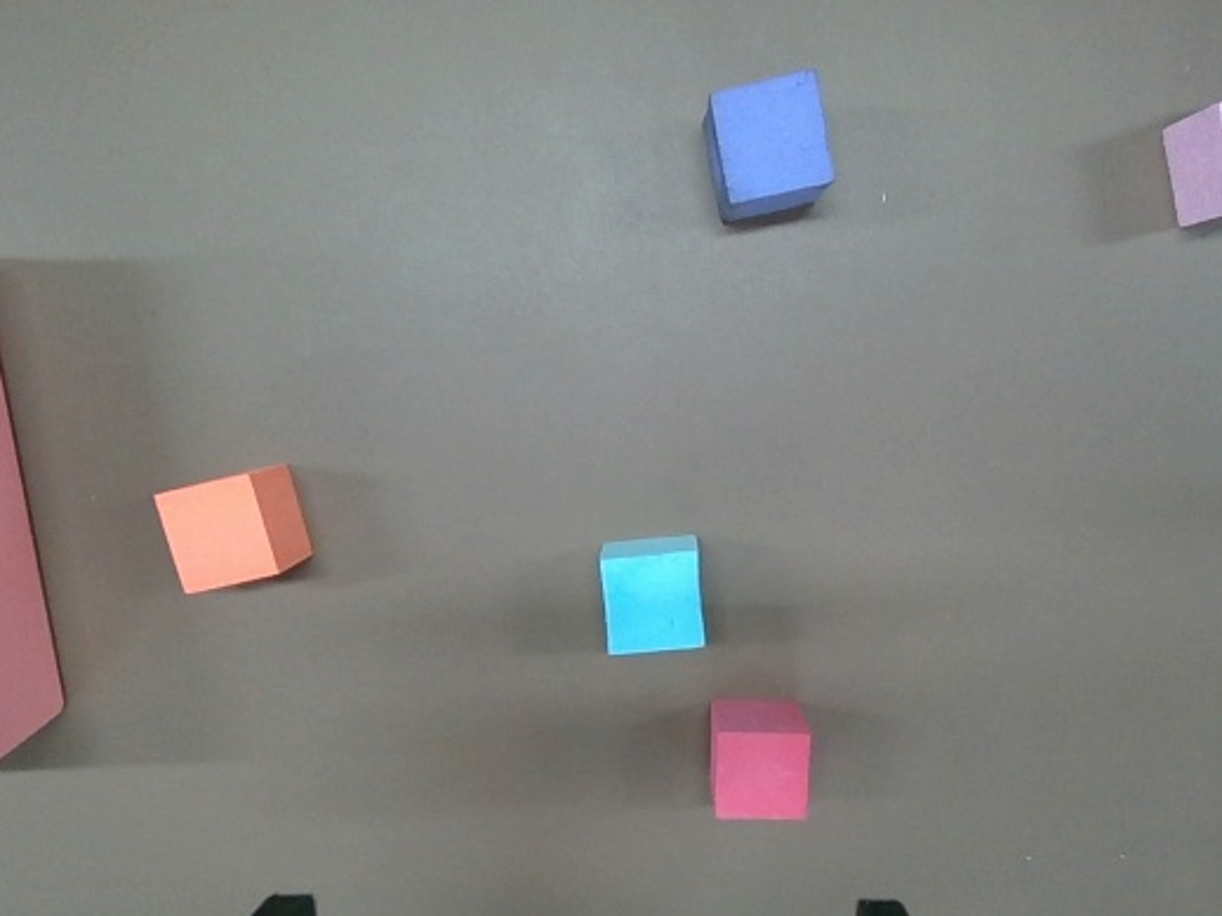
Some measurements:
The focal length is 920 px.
The pink-red cube at (764, 740) has a width of 2.3 inches.
Measured from the camera, the blue block at (648, 575) is 21.3 inches away.
